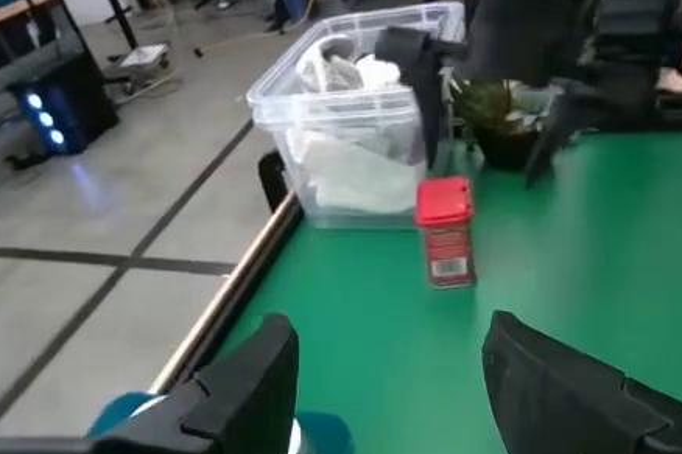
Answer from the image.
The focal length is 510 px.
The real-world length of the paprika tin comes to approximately 10 centimetres.
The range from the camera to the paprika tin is 44 centimetres.
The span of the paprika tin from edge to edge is 4 centimetres.
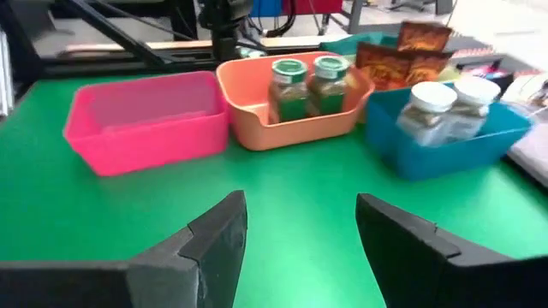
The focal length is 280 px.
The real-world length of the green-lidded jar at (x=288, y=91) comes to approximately 8 centimetres.
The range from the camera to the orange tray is 44 centimetres.
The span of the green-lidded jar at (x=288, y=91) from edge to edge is 5 centimetres.
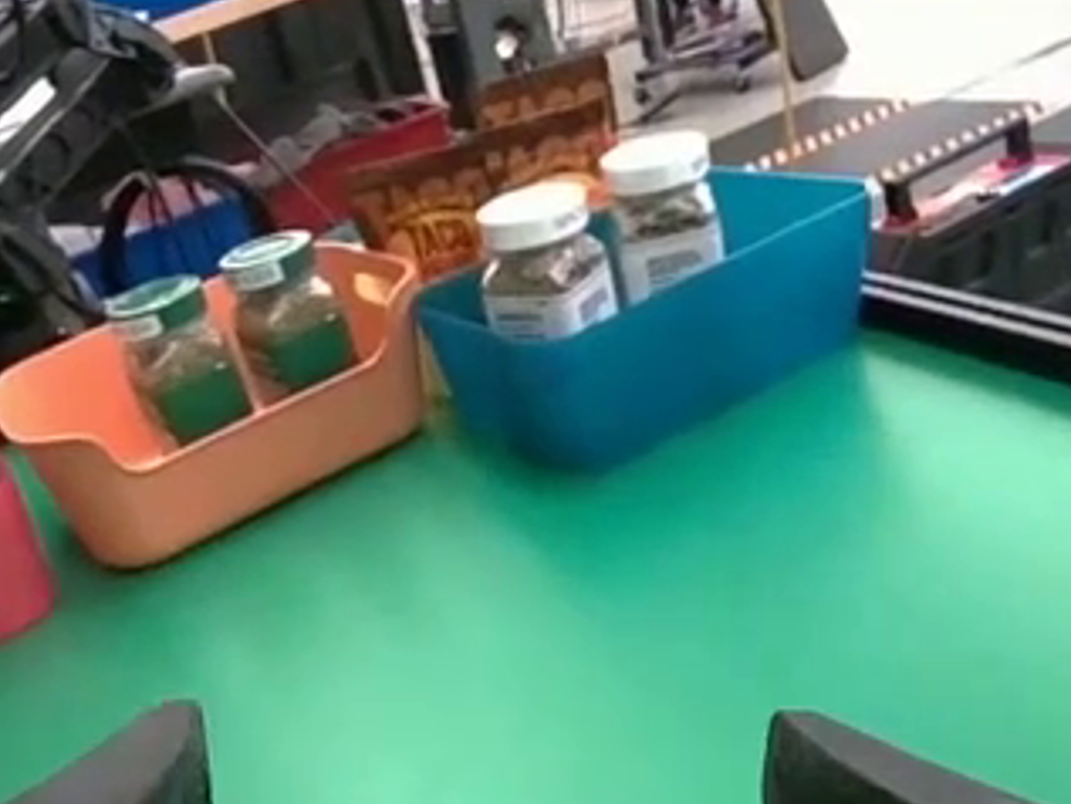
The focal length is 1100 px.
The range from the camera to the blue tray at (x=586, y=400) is 45 centimetres.
